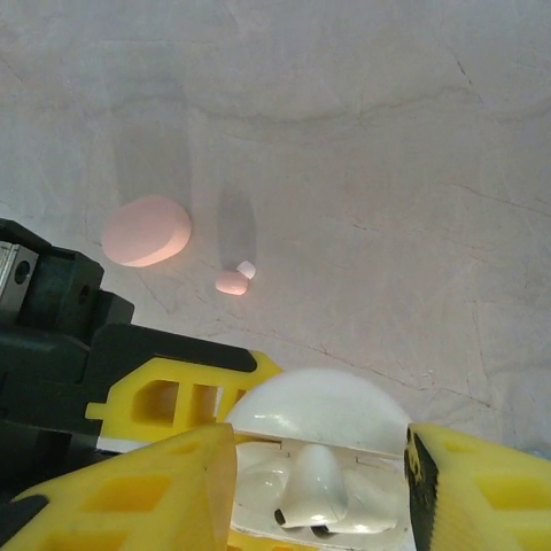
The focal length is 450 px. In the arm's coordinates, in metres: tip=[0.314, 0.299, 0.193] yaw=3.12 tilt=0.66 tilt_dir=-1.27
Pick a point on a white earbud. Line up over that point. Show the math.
White earbud: pixel (318, 488)
Spot straight below the gripper: (324, 443)
Error right in the image ≈ -0.001 m
Error up in the image ≈ -0.009 m
Image right, in the arm's axes = (cos(yaw), sin(yaw)) = (cos(3.12), sin(3.12)) = (-1.000, 0.022)
Image up, in the arm's axes = (-sin(yaw), cos(yaw)) = (-0.022, -1.000)
Move = error right × image right + error up × image up = -0.001 × (-1.000, 0.022) + (-0.009) × (-0.022, -1.000) = (0.001, 0.009) m
Target = tip + move = (0.314, 0.299) + (0.001, 0.009) = (0.315, 0.308) m
Length of the move = √(0.001² + 0.009²) = 0.009 m
Lined up already (within 0.02 m)? 0.009 < 0.02, so yes
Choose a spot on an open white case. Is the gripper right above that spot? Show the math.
Open white case: pixel (309, 408)
Spot straight below the gripper: (324, 443)
Error right in the image ≈ -0.003 m
Error up in the image ≈ 0.007 m
Image right, in the arm's axes = (cos(yaw), sin(yaw)) = (cos(3.12), sin(3.12)) = (-1.000, 0.022)
Image up, in the arm's axes = (-sin(yaw), cos(yaw)) = (-0.022, -1.000)
Move = error right × image right + error up × image up = -0.003 × (-1.000, 0.022) + 0.007 × (-0.022, -1.000) = (0.003, -0.007) m
Target = tip + move = (0.314, 0.299) + (0.003, -0.007) = (0.317, 0.292) m
Length of the move = √(0.003² + (-0.007)²) = 0.008 m
Lined up (within 0.02 m)? 0.008 < 0.02, so yes
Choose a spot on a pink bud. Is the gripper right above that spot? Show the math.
Pink bud: pixel (231, 284)
Spot straight below the gripper: (324, 443)
Error right in the image ≈ -0.097 m
Error up in the image ≈ 0.063 m
Image right, in the arm's axes = (cos(yaw), sin(yaw)) = (cos(3.12), sin(3.12)) = (-1.000, 0.022)
Image up, in the arm's axes = (-sin(yaw), cos(yaw)) = (-0.022, -1.000)
Move = error right × image right + error up × image up = -0.097 × (-1.000, 0.022) + 0.063 × (-0.022, -1.000) = (0.096, -0.065) m
Target = tip + move = (0.314, 0.299) + (0.096, -0.065) = (0.410, 0.234) m
Length of the move = √(0.096² + (-0.065)²) = 0.116 m
Lined up (within 0.02 m)? 0.116 ≥ 0.02, so no
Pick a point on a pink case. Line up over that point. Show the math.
Pink case: pixel (146, 230)
Spot straight below the gripper: (324, 443)
Error right in the image ≈ -0.152 m
Error up in the image ≈ 0.099 m
Image right, in the arm's axes = (cos(yaw), sin(yaw)) = (cos(3.12), sin(3.12)) = (-1.000, 0.022)
Image up, in the arm's axes = (-sin(yaw), cos(yaw)) = (-0.022, -1.000)
Move = error right × image right + error up × image up = -0.152 × (-1.000, 0.022) + 0.099 × (-0.022, -1.000) = (0.150, -0.102) m
Target = tip + move = (0.314, 0.299) + (0.150, -0.102) = (0.464, 0.197) m
Length of the move = √(0.150² + (-0.102)²) = 0.181 m
Lined up already (within 0.02 m)? 0.181 ≥ 0.02, so no
